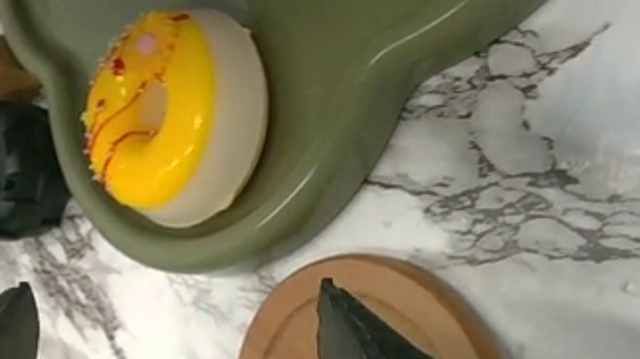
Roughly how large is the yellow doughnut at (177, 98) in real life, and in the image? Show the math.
True size: about 6.5 cm
Opposite edges: (132, 207), (227, 17)
Size in the image = sqrt((227 - 132)^2 + (207 - 17)^2) = 212 px
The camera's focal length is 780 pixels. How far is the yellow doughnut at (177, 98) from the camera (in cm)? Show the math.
Depth = focal length * true size / size in the image = 780 * 6.5 / 212 = 23.9 cm
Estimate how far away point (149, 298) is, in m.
0.288
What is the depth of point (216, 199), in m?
0.234
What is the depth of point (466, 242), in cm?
19.6
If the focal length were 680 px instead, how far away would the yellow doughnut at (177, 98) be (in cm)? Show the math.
Depth = focal length * true size / size in the image = 680 * 6.5 / 212 = 20.8 cm
